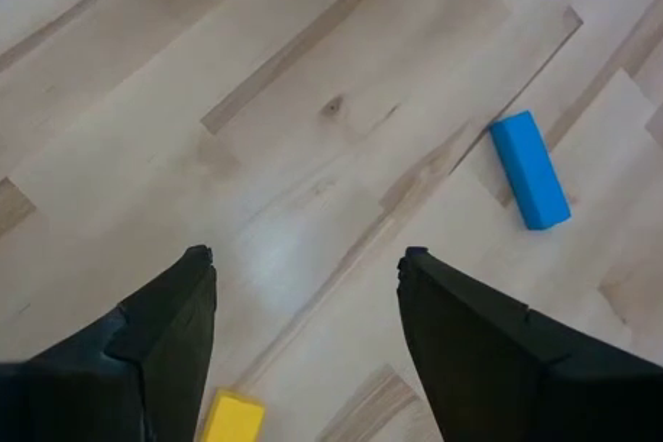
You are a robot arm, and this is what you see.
Which of the blue block located at (524, 158) or the yellow block located at (235, 420) has the larger y coordinate if y increases upward in the image?
the blue block
If the photo were read like a map with north at the top, which of the blue block located at (524, 158) or the yellow block located at (235, 420) would be further south?
the yellow block
If this photo were rotated 90 degrees clockwise, would the blue block located at (524, 158) end up nearer the top or bottom?
bottom
Picture this frame reflected across its horizontal center line. On which side of the blue block located at (524, 158), right or left, does the yellow block located at (235, 420) land?
left
